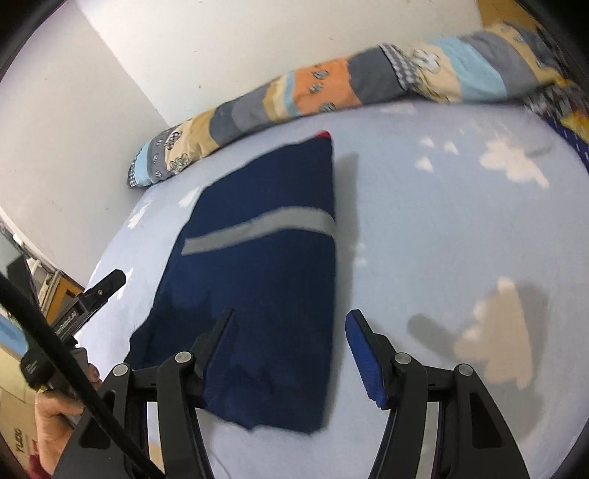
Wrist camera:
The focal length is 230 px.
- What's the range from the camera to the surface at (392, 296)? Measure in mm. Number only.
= 195
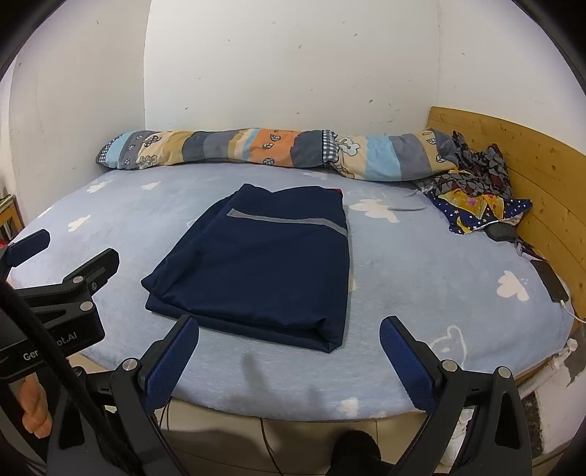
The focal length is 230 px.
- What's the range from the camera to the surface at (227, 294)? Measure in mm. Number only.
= 262
